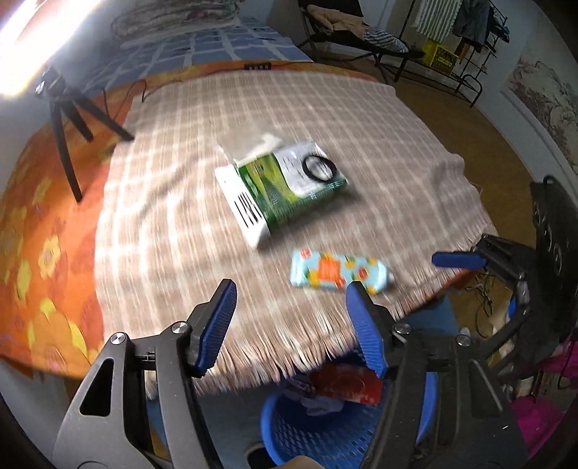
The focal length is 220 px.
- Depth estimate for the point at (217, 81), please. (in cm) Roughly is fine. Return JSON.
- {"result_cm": 36}
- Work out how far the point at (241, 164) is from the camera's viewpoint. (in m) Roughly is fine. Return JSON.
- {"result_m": 0.22}
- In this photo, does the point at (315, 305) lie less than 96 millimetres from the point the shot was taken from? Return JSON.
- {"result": false}
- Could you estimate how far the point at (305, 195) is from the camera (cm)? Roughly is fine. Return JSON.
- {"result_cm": 23}
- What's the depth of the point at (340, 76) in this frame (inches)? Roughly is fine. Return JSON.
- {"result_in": 18}
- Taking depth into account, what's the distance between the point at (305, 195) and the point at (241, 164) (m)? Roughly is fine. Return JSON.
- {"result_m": 0.07}
